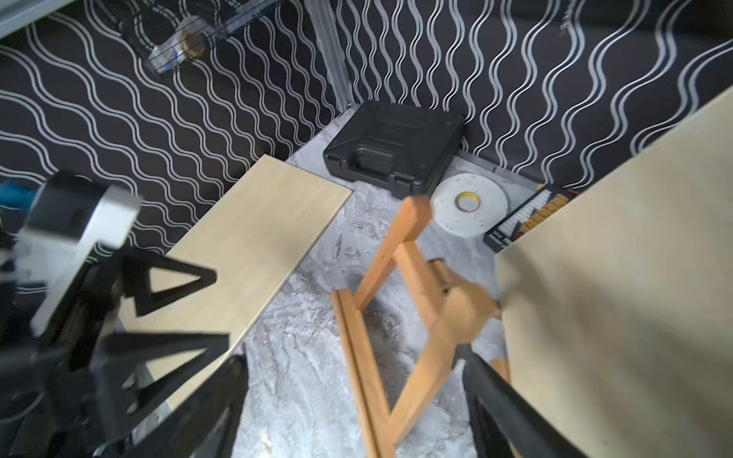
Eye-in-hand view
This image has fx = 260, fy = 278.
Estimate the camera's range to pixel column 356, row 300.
About 34.8 centimetres from the camera.

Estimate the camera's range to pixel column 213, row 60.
About 50.2 centimetres from the camera.

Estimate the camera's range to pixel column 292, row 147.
About 70.7 centimetres from the camera.

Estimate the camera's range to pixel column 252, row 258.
About 50.4 centimetres from the camera.

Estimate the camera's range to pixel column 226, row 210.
About 59.5 centimetres from the camera.

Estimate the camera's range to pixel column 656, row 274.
About 16.9 centimetres from the camera.

